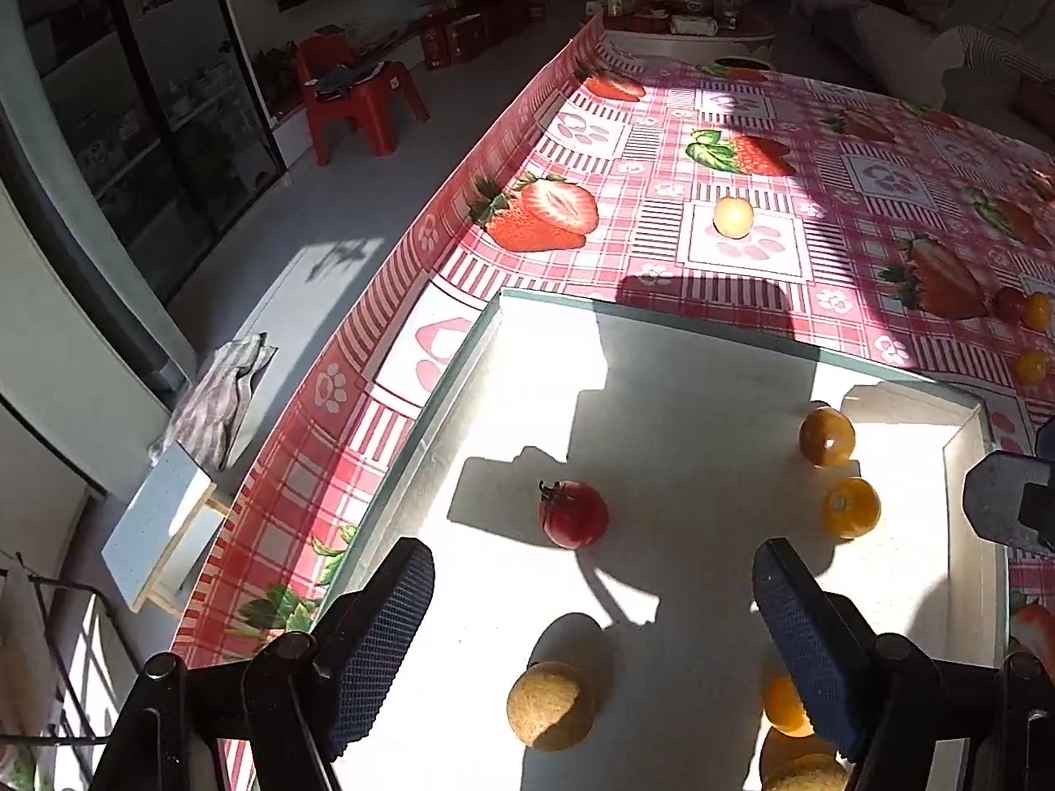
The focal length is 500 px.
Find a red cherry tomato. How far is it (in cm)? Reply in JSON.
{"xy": [571, 509], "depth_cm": 15.6}
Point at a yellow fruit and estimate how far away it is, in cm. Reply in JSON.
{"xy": [823, 432], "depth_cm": 17.0}
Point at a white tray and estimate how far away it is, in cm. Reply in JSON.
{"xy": [679, 417], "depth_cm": 19.6}
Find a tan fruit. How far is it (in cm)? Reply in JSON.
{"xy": [548, 703], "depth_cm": 11.8}
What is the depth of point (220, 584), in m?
0.121
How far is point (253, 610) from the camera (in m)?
0.134
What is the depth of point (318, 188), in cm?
151.4
